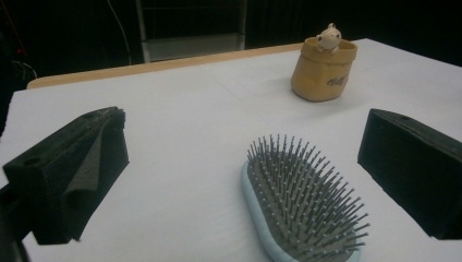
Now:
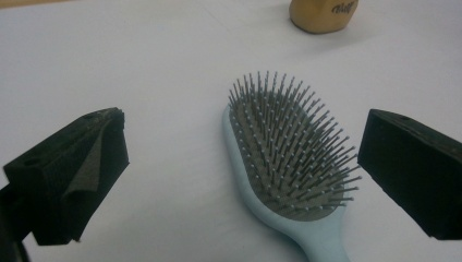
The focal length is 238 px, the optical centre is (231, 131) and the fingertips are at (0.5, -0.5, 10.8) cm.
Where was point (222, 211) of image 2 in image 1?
[245, 260]
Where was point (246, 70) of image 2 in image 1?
[259, 133]
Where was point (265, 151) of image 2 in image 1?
[282, 202]
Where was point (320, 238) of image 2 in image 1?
out of view
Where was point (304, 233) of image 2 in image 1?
out of view
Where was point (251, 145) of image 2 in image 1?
[268, 198]
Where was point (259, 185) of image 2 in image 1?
[279, 232]
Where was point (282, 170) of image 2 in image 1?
[298, 219]
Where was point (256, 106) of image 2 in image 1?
[272, 163]
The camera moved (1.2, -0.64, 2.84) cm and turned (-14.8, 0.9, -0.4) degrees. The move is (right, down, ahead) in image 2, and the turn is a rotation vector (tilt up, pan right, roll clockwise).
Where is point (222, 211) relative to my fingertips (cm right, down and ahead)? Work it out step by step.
Match in image 1: (245, 260)
Lens distortion: small
Without the rotation = (245, 260) rotated by (14.8, -0.9, 0.4) degrees = (239, 189)
Parallax in y = 189 - 211 = -22 px
Pixels from centre = 189 - 131 = 58 px
Depth = (focal length × move down - pixels from centre × move ahead) / parallax = (238 × (-0.64) - 58 × 2.84) / (-22) = (-152.32 - 164.72) / (-22) = -317.04 / (-22) = 14.4 cm
Right of the camera = (x - centre x) × depth / focal length = (222 - 231) × 14.4 / 238 = -0.5 cm
Down from the camera = (y - centre y) × depth / focal length = (211 - 131) × 14.4 / 238 = 4.8 cm
From the fingertips = (right, down, depth) - fingertips = (-0.5, 4.8, 14.4) - (0.5, -0.5, 10.8) = (-1.0, 5.3, 3.6) cm
Would closing now pinch that exact spot? no
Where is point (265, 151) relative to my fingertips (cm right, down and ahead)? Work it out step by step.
Match in image 1: (282, 202)
Lens distortion: small
Without the rotation = (282, 202) rotated by (14.8, -0.9, 0.4) degrees = (276, 139)
Parallax in y = 139 - 151 = -12 px
Pixels from centre = 139 - 131 = 8 px
Depth = (focal length × move down - pixels from centre × move ahead) / parallax = (238 × (-0.64) - 8 × 2.84) / (-12) = (-152.32 - 22.72) / (-12) = -175.04 / (-12) = 14.6 cm
Right of the camera = (x - centre x) × depth / focal length = (265 - 231) × 14.6 / 238 = 2.1 cm
Down from the camera = (y - centre y) × depth / focal length = (151 - 131) × 14.6 / 238 = 1.2 cm
From the fingertips = (right, down, depth) - fingertips = (2.1, 1.2, 14.6) - (0.5, -0.5, 10.8) = (1.6, 1.7, 3.8) cm
Would closing now pinch that exact spot? no
